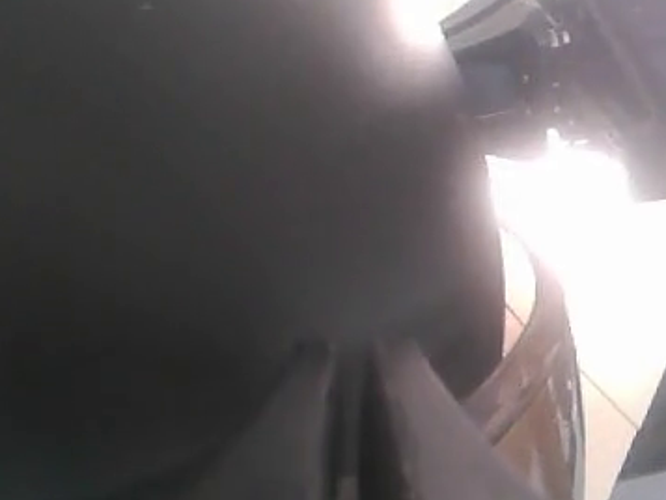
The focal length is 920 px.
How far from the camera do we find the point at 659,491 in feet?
4.527

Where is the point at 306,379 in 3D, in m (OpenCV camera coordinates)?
(-0.003, 0.014, 0.102)

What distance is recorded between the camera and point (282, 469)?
0.274ft

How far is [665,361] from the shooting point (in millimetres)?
1001

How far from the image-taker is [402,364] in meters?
0.108

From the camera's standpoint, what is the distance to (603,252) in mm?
1093

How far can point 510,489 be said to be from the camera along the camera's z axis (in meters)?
0.081

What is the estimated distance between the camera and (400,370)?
10.6 centimetres

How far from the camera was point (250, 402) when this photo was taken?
12.3cm

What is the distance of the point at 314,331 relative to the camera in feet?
0.411
